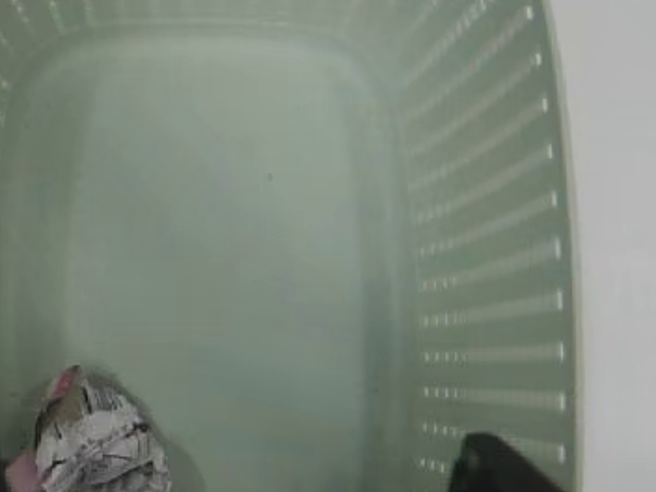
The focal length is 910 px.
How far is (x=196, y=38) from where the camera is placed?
29.0 cm

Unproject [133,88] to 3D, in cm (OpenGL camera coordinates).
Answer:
(-6.2, 5.0, -28.6)

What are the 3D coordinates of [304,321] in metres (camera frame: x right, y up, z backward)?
(-0.007, -0.023, -0.283)

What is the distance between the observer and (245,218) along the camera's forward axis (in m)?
0.285

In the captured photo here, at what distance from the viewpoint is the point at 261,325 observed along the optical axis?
28.1cm

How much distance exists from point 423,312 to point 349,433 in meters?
0.043

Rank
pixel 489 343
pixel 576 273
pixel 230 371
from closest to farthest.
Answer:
pixel 576 273, pixel 489 343, pixel 230 371

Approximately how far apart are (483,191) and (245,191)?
0.078 metres

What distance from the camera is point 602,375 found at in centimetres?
29.8

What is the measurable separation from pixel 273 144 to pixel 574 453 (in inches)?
5.43

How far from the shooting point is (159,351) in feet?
0.903

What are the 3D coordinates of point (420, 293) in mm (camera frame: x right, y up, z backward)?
(28, -14, -280)

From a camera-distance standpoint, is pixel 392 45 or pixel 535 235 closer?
pixel 535 235

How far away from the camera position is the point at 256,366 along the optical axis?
27.9 cm

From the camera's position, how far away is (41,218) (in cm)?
27.5

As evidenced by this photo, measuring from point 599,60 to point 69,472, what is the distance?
0.213 metres

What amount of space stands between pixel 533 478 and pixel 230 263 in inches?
7.33

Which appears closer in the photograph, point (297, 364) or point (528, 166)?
point (528, 166)

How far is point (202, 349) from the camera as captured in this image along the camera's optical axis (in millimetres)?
277

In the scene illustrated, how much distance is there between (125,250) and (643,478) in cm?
17.5

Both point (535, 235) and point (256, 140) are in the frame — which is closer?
point (535, 235)

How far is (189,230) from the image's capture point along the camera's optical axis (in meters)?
0.282

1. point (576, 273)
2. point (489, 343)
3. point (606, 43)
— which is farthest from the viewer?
point (606, 43)
